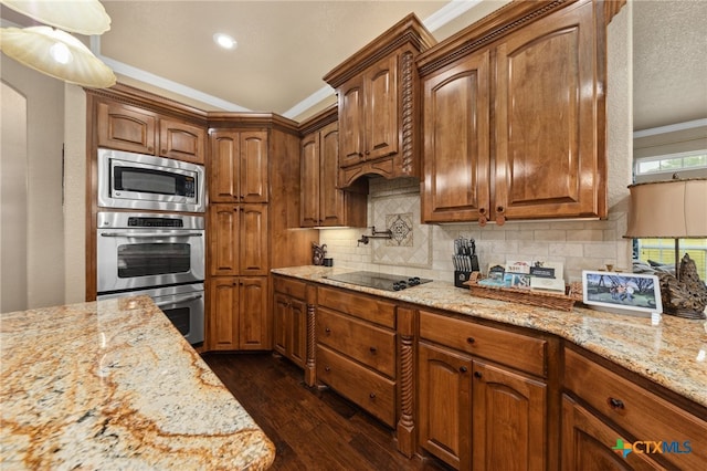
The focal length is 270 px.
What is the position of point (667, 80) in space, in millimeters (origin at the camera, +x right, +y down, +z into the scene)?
(2619, -1293, 2236)

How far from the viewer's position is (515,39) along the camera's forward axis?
145 cm

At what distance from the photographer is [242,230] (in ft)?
9.43

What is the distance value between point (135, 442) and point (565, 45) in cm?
208

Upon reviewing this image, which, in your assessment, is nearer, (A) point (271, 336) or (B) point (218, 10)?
(B) point (218, 10)

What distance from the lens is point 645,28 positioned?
182cm

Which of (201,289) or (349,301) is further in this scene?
(201,289)

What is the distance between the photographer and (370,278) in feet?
7.25

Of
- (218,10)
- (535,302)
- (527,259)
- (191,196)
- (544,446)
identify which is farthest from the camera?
(191,196)

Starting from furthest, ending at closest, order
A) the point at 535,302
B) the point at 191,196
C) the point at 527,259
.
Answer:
the point at 191,196
the point at 527,259
the point at 535,302

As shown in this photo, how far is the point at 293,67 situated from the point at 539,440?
3.44 m

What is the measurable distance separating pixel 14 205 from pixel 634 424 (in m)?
3.78

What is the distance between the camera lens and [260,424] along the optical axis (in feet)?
6.14

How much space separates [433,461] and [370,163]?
76.7 inches

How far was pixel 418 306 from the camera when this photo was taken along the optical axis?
1.55 meters

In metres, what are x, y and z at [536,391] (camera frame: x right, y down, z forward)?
(0.78, 0.66, 1.14)

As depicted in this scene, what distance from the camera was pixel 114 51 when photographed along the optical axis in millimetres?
2564

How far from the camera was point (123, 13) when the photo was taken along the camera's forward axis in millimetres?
2141

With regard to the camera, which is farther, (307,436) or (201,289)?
(201,289)

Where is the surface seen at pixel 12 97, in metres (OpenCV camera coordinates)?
(-2.60, -1.05, 2.05)

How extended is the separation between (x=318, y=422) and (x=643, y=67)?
11.9ft

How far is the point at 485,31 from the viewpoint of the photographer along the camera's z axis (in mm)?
1522

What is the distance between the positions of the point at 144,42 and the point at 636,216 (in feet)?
12.5
